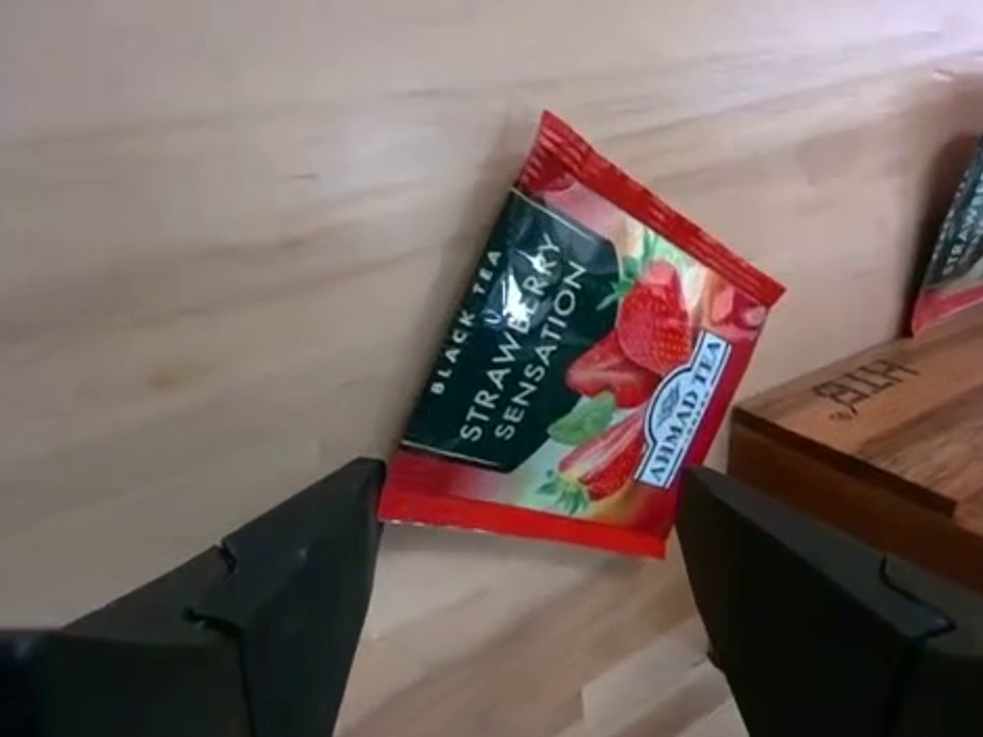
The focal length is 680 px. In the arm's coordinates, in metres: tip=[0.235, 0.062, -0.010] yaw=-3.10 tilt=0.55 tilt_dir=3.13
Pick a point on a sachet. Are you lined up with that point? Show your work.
Sachet: at (583, 343)
Going straight down, the gripper lands at: (541, 500)
Offset right in the picture ≈ 0.001 m
Offset up in the picture ≈ 0.029 m
Picture right, in the arm's axes = (cos(yaw), sin(yaw)) = (cos(-3.10), sin(-3.10)) = (-0.999, -0.042)
Picture up, in the arm's axes = (-sin(yaw), cos(yaw)) = (0.042, -0.999)
Move = offset right × picture right + offset up × picture up = 0.001 × (-0.999, -0.042) + 0.029 × (0.042, -0.999) = (0.000, -0.029) m
Goal = tip + move = (0.235, 0.062) + (0.000, -0.029) = (0.235, 0.033) m
Distance to move = √(0.000² + (-0.029)²) = 0.029 m
Lined up (within 0.02 m)? 0.029 ≥ 0.02, so no
